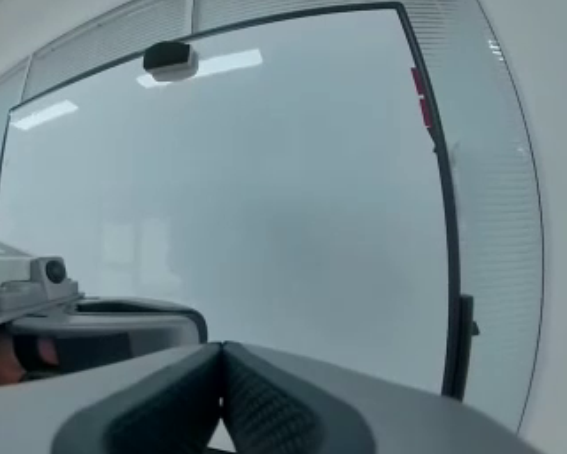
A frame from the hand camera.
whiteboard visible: yes
